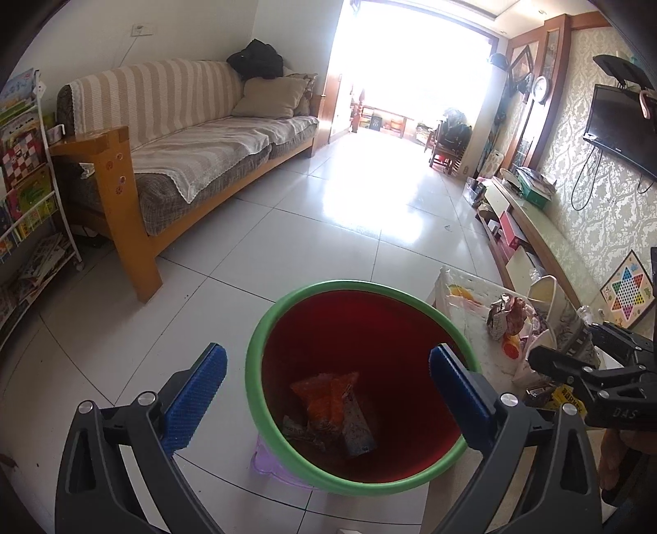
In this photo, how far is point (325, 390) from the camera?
352 mm

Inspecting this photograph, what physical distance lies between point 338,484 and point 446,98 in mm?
4457

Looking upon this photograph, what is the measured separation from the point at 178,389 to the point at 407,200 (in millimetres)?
1909

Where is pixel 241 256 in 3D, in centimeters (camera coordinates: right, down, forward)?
(-36.1, -8.5, 99.9)

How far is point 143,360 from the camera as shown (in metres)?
0.58

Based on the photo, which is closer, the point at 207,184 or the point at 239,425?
the point at 239,425

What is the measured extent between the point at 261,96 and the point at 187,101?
60.5cm

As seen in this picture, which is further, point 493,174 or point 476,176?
point 476,176

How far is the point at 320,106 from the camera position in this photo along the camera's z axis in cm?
177.3

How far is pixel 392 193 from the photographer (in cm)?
179.6

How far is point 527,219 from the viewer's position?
104.5cm

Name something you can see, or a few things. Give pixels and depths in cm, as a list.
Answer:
- orange wrapper (328, 394): 34.8 cm

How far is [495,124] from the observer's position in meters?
2.15

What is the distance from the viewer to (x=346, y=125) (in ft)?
10.24

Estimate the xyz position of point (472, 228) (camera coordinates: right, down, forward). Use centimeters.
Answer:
(110.2, -37.0, 169.3)

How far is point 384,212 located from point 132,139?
59.29 inches

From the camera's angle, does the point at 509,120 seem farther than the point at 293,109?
Yes

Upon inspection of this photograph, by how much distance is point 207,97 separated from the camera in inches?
46.49
